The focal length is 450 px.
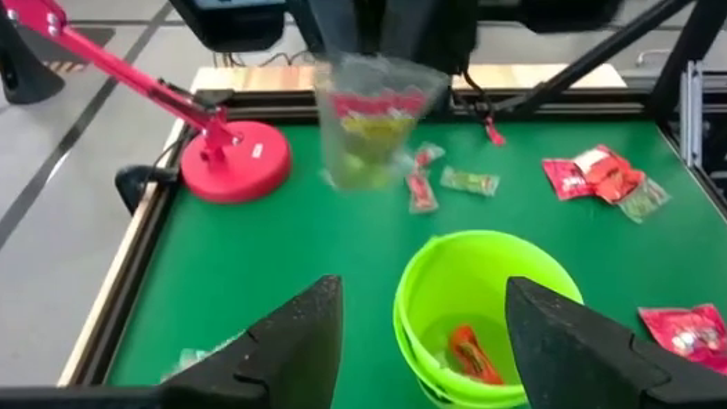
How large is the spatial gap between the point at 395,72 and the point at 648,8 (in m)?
0.626

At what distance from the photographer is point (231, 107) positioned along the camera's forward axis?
2.404 feet

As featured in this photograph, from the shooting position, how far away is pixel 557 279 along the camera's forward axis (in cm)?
36.7

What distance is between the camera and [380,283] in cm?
49.9

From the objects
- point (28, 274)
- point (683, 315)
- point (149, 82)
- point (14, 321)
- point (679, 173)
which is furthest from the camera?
point (28, 274)

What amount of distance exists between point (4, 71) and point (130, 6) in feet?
3.382

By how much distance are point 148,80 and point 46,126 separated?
6.764ft

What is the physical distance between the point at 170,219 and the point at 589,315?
1.868ft

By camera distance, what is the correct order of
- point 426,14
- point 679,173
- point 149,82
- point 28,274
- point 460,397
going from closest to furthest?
point 426,14 → point 460,397 → point 149,82 → point 679,173 → point 28,274

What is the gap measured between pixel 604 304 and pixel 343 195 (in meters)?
0.338

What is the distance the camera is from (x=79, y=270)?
1556mm

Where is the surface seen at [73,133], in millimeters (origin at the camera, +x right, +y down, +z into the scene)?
(-1328, -326, 2116)

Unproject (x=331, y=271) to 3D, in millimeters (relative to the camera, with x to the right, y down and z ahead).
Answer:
(-37, 77, 513)

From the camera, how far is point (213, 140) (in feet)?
1.915

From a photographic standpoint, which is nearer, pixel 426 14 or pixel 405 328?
pixel 426 14

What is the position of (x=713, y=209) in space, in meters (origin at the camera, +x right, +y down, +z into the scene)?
(0.462, 0.006, 0.562)

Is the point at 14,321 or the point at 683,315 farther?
the point at 14,321

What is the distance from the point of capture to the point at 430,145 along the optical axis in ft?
2.171

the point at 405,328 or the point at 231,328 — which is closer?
the point at 405,328

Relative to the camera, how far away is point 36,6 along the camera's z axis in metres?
0.475

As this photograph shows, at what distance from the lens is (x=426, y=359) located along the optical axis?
32.1cm

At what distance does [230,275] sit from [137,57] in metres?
2.553

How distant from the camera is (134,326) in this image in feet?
1.544
